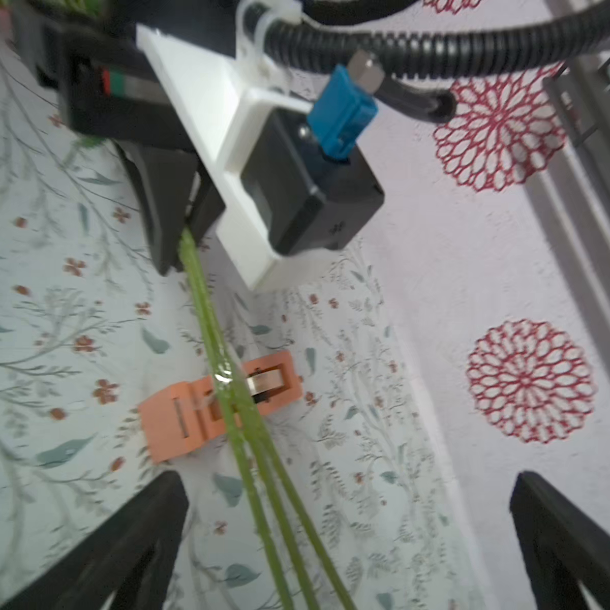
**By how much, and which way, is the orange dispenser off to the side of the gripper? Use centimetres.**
11.7 cm left.

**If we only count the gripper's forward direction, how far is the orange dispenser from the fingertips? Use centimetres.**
10.9 cm.

